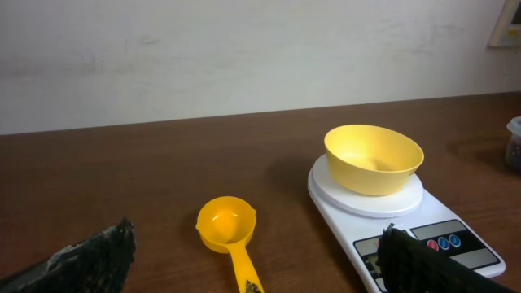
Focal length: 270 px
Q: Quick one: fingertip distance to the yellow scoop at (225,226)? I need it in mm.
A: 232 mm
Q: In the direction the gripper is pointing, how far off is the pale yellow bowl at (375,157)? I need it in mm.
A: 269 mm
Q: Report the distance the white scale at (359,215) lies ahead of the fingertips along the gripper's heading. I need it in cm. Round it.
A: 17 cm
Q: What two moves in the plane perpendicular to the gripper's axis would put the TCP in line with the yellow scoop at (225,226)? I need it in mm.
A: 43 mm to the left, then 151 mm down
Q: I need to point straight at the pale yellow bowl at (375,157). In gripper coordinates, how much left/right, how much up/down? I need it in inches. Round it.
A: 7 in to the right, then 4 in down
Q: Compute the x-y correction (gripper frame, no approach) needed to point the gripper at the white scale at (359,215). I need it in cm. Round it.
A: 12 cm to the right, then 14 cm down
